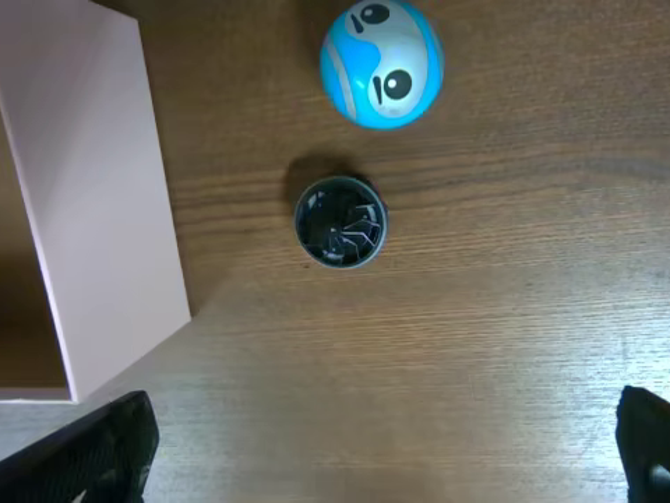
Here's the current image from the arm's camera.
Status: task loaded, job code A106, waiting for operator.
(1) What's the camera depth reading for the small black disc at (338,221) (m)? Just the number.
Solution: 0.254
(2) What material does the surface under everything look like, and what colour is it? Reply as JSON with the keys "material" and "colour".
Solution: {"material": "wood", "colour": "brown"}
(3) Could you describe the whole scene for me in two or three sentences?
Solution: This is a view looking down at a brown surface with a wood grain. A blue and white ball with cartoon eyes is near the top, with a small round black object below it, and part of a pale, open box-like object is at the left. Dark gripper fingers poke in at the two lower corners.
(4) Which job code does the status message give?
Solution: Job code A106
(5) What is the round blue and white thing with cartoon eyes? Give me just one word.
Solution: Ball
